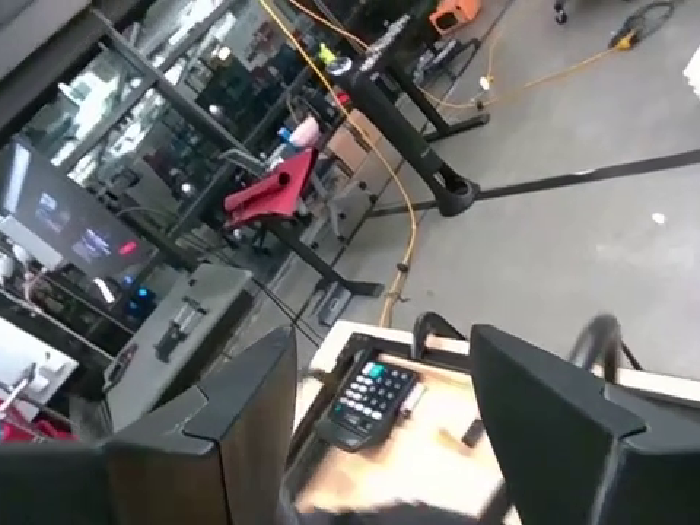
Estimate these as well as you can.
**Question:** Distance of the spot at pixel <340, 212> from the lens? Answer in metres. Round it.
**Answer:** Somewhere near 3.6m.

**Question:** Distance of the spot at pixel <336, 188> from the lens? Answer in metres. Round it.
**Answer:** Somewhere near 3.6m.

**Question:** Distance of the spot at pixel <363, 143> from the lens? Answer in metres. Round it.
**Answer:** Somewhere near 3.9m.

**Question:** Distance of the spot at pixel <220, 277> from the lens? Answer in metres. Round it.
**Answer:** Somewhere near 1.2m.

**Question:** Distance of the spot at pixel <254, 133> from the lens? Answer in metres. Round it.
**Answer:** Somewhere near 3.6m.

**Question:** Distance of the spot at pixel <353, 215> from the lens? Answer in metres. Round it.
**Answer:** Somewhere near 3.6m.

